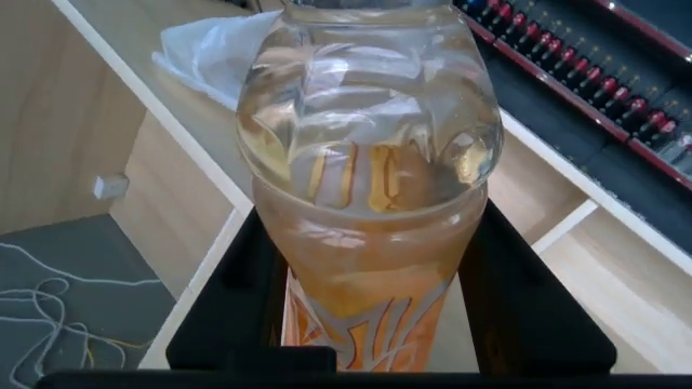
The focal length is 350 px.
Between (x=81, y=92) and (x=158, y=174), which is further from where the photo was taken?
(x=158, y=174)

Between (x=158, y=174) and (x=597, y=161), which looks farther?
(x=158, y=174)

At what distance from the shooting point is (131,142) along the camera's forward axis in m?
1.155

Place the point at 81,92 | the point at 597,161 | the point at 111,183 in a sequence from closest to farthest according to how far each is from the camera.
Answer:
1. the point at 597,161
2. the point at 81,92
3. the point at 111,183

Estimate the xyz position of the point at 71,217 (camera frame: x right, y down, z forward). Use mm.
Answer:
(-924, 73, 1206)

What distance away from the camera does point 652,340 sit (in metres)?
0.600

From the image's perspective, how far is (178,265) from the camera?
132.2 centimetres

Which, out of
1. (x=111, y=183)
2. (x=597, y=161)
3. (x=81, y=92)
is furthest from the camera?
(x=111, y=183)

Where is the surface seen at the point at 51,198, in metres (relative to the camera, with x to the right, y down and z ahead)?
(-0.911, 0.006, 1.104)

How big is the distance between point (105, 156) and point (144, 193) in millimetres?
241

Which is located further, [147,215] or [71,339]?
[147,215]

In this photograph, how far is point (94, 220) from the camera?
1287 millimetres

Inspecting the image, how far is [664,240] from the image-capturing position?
52.0 centimetres

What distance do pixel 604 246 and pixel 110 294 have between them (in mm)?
1350

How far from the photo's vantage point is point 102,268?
120.1cm

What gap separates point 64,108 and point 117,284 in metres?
0.585

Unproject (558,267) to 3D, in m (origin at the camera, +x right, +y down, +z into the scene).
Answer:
(0.401, 0.132, 0.652)

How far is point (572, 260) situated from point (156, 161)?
1.284 metres

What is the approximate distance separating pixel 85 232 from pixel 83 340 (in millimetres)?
415

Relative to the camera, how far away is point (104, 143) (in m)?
1.093

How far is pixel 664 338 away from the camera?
591 mm

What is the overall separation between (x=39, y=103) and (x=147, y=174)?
0.424 meters

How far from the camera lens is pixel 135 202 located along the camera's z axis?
1347 mm
